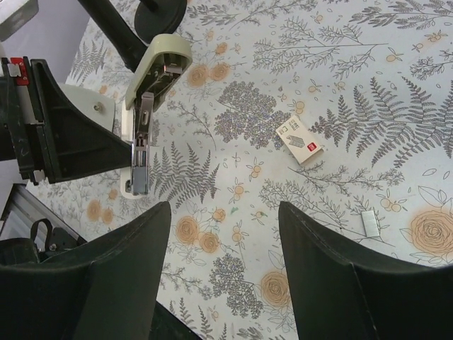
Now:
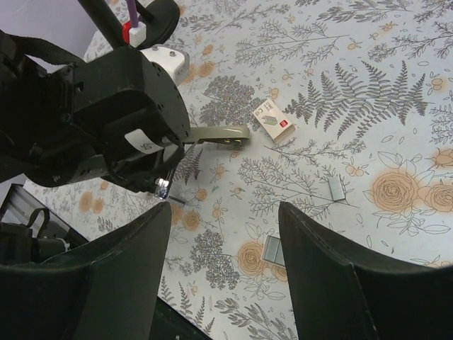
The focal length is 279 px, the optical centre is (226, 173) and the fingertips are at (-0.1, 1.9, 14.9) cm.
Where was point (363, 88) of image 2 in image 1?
[403, 110]
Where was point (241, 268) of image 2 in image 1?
[264, 297]
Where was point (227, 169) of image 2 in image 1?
[247, 190]
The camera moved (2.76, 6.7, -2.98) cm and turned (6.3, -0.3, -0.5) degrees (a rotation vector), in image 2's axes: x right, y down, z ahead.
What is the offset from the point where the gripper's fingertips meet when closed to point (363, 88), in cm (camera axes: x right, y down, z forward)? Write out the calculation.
Match in image 1: (403, 110)
Lens distortion: small
With the camera's turn undone = (403, 110) rotated by (-6.3, 0.3, 0.5) degrees = (402, 143)
Parallax in y = 143 - 88 = 55 px
Pixels from centre = 143 - 173 = -30 px
Depth = (focal length * move down - pixels from centre * move ahead) / parallax = (279 * 6.7 - (-30) * (-2.98)) / 55 = (1869.3 - 89.4) / 55 = 1779.9 / 55 = 32.4 cm
Right of the camera ≈ 16.0 cm
Down from the camera ≈ -10.0 cm
From the fingertips = (right, down, depth) - fingertips = (16.0, -10.0, 32.4) - (-0.1, 1.9, 14.9) = (16.1, -11.9, 17.5) cm
Would the fingertips close on that exact spot? no
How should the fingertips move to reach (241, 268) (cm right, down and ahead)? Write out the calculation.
Match in image 1: (264, 297)
Lens distortion: small
With the camera's turn undone = (264, 297) rotated by (-6.3, 0.3, 0.5) degrees = (266, 336)
Parallax in y = 336 - 268 = 68 px
Pixels from centre = 336 - 173 = 163 px
Depth = (focal length * move down - pixels from centre * move ahead) / parallax = (279 * 6.7 - 163 * (-2.98)) / 68 = (1869.3 - (-485.74)) / 68 = 2355.04 / 68 = 34.6 cm
Right of the camera = (x - centre x) * depth / focal length = (241 - 226) * 34.6 / 279 = 1.9 cm
Down from the camera = (y - centre y) * depth / focal length = (268 - 173) * 34.6 / 279 = 11.8 cm
From the fingertips = (right, down, depth) - fingertips = (1.9, 11.8, 34.6) - (-0.1, 1.9, 14.9) = (2.0, 9.9, 19.7) cm
Would the fingertips close on that exact spot? no
